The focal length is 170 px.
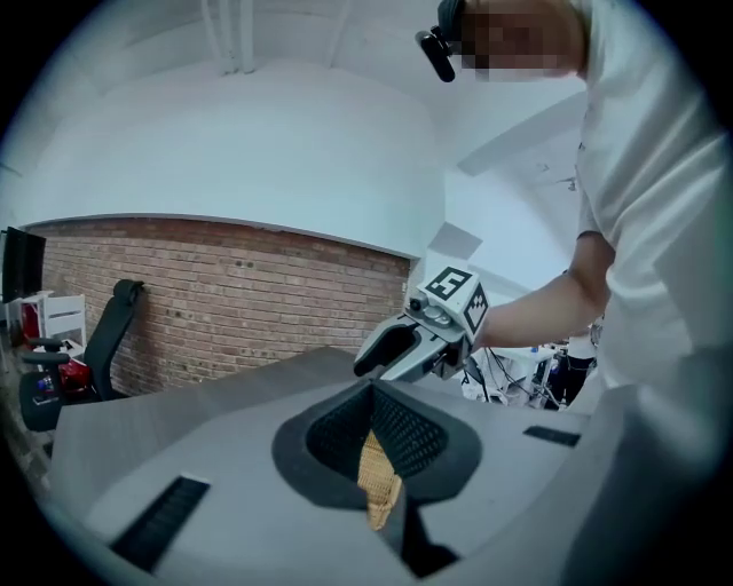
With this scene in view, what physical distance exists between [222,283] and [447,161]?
1.66 metres

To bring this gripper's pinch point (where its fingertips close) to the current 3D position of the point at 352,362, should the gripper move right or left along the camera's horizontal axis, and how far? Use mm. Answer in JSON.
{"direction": "left", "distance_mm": 79}

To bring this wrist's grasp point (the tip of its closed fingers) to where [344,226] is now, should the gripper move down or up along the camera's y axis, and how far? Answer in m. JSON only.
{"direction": "up", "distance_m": 0.446}

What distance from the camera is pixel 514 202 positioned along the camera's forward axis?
158.3 cm

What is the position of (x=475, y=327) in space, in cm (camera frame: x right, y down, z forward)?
(15.1, 4.7, 21.3)

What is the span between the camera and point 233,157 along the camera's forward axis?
2.324ft

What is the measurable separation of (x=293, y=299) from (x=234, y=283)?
0.37m

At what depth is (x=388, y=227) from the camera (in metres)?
1.06

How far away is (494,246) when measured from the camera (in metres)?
1.42

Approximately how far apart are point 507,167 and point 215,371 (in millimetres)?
3581

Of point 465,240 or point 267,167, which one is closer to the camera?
point 267,167

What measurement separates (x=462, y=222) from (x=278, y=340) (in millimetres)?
1382

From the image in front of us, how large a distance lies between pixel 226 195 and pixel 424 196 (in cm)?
127.8

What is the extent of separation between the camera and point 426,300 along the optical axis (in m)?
0.24

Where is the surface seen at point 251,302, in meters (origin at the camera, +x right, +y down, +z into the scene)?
(-0.678, 0.054, 0.915)

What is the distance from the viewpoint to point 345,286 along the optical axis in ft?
3.65

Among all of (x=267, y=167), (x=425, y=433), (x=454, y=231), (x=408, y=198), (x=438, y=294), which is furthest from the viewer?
(x=408, y=198)

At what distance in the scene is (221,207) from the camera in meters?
0.72

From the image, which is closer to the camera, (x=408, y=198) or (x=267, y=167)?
(x=267, y=167)

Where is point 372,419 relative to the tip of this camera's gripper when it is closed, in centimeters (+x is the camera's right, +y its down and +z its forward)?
(-0.4, 2.7, -1.4)

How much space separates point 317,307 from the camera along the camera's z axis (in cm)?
105.6

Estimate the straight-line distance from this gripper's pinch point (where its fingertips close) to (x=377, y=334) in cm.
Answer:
13.9

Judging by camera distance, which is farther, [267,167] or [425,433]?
[267,167]

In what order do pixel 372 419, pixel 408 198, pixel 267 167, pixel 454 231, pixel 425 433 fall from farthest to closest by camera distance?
pixel 408 198 > pixel 454 231 > pixel 267 167 > pixel 372 419 > pixel 425 433

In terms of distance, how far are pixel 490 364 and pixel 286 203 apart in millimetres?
2334

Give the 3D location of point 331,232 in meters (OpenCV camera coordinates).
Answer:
(-0.195, -0.345, 0.937)

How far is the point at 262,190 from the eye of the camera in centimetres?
79.2
